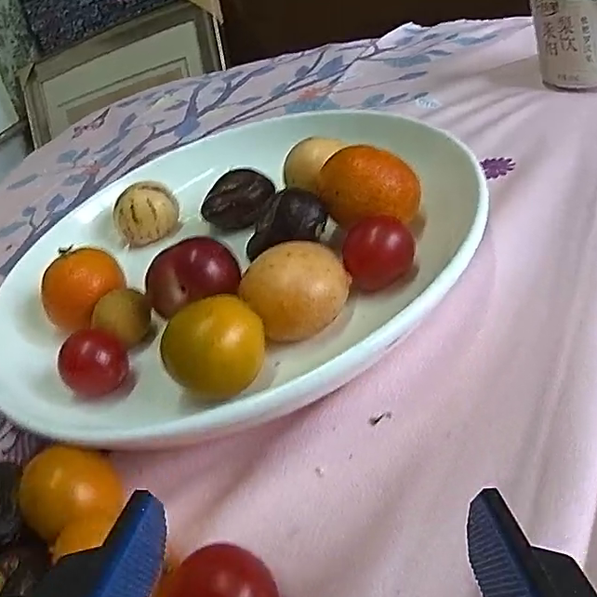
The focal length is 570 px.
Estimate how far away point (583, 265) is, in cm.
22.0
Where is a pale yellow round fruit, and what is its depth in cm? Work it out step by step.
Position in the image: (297, 285)
Edge pixels: (270, 248), (323, 328)
Span in pixels = sqrt((323 - 270)^2 + (328 - 248)^2) = 96 px
Physical span ≈ 3.8 cm
Distance from the camera = focal length * physical span / span in pixels = 570 * 3.8 / 96 = 22.6 cm
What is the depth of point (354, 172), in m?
0.240
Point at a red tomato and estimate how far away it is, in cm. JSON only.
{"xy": [224, 595], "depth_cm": 13.8}
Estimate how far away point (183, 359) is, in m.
0.195
